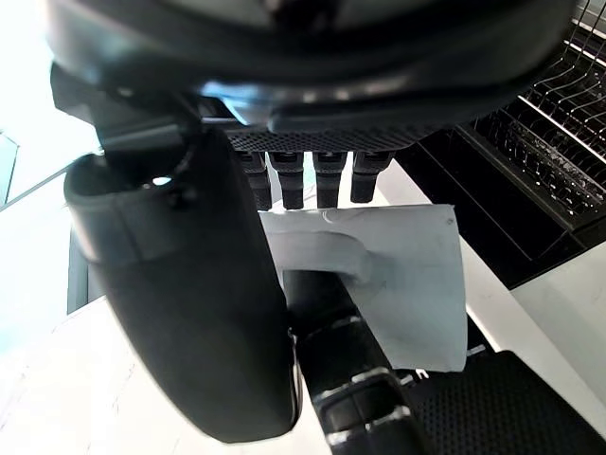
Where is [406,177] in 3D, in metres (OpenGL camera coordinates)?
(0.118, 0.065, -0.339)

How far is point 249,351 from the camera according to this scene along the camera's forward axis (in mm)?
62

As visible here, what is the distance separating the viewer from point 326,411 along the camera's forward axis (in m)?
0.064

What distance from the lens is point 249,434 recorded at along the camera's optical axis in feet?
0.233

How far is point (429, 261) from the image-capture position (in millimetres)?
87

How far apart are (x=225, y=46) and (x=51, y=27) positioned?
0.026 m

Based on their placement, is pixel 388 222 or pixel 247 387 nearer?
pixel 247 387

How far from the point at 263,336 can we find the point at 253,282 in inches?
0.54

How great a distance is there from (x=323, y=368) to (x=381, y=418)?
0.016 metres

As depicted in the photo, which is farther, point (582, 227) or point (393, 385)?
point (582, 227)

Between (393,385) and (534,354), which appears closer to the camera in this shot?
(393,385)

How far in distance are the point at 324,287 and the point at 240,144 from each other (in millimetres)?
44

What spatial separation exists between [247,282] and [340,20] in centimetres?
4.6

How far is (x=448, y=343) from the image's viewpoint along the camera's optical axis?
3.61 inches

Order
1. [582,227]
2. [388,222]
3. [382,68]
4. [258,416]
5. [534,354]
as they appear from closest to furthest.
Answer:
[382,68] → [258,416] → [388,222] → [534,354] → [582,227]

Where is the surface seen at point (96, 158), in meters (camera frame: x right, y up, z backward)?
(-0.037, 0.013, -0.050)

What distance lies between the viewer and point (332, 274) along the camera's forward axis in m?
0.079

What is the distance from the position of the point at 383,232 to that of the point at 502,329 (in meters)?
0.226

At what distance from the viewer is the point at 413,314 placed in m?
0.089

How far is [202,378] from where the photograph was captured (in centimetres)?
6.1

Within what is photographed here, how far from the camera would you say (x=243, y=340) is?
6.0 cm

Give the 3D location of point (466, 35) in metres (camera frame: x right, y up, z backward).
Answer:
(0.024, 0.029, -0.042)

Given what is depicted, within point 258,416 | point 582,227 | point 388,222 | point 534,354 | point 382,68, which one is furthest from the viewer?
point 582,227
